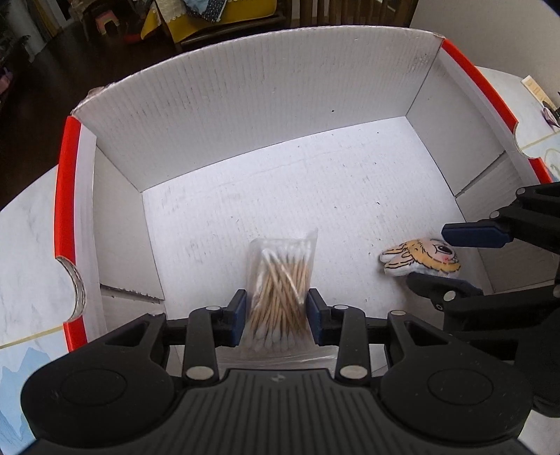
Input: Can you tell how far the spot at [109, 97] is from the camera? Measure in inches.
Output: 4.4 inches
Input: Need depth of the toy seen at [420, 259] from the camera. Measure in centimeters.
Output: 15.7 centimeters
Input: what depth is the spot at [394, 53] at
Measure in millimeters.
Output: 149 millimeters
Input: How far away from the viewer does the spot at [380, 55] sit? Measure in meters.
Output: 0.150 meters
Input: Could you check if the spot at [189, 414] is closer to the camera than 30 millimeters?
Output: no
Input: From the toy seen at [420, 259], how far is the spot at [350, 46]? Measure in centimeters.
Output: 15.2 centimeters
